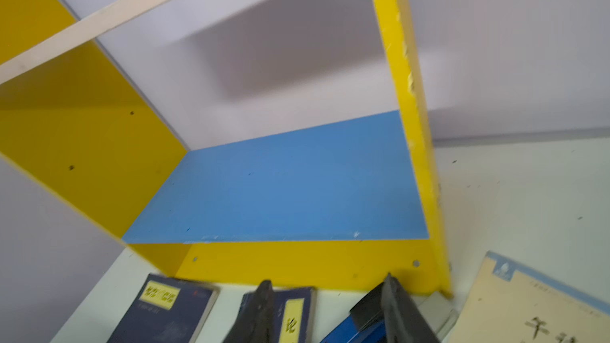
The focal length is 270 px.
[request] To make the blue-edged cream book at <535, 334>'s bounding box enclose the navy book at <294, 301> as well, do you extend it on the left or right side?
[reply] Left
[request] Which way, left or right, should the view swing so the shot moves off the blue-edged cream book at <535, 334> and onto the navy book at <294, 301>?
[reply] Left
